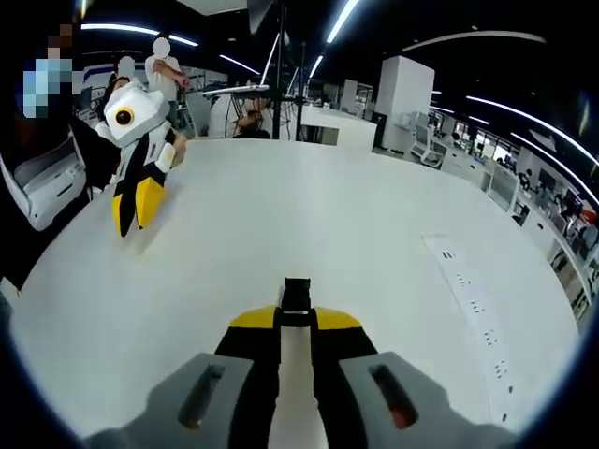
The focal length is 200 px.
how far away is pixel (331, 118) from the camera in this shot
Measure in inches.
68.9 inches.

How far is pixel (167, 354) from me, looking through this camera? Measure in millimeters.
94 millimeters.

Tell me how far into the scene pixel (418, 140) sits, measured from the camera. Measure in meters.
2.581 meters.

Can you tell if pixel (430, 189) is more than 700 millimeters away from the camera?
Nope.

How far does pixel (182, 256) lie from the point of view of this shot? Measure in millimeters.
173 millimeters.

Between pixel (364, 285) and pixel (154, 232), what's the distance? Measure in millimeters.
243 millimeters.

